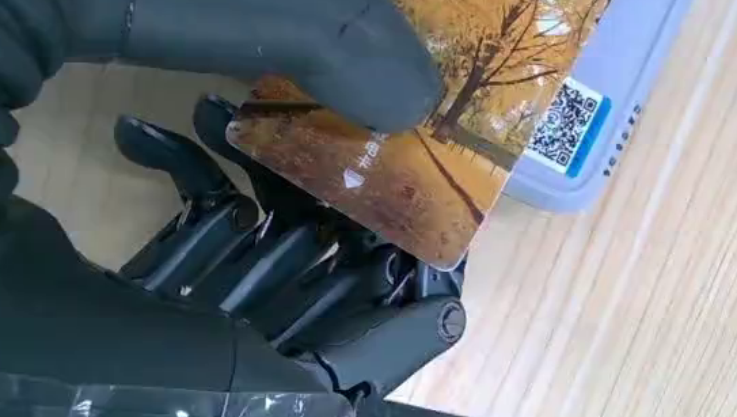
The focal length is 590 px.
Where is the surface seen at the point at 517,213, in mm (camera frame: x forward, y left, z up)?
(183, -47, -2)

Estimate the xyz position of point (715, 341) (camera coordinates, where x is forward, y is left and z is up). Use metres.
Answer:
(0.204, -0.126, -0.048)

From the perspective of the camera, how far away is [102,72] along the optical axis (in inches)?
6.92

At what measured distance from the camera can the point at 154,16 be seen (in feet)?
0.26

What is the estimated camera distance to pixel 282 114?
13.8cm

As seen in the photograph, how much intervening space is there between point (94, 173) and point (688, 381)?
21.4 centimetres

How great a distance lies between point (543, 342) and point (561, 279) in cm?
2.3

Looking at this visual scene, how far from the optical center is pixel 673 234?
19.2 cm

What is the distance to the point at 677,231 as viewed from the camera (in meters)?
0.19

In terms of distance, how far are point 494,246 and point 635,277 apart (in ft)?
0.17

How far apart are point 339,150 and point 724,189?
137 mm

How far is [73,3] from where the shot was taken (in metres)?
0.08

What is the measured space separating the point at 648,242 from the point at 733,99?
0.05 m

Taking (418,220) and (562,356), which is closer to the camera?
(418,220)

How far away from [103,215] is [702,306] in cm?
20.2

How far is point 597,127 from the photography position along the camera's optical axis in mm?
149

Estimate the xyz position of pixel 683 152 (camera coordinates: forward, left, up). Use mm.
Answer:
(185, -104, 18)

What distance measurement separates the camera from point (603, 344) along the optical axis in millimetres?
198

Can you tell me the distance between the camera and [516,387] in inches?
7.77
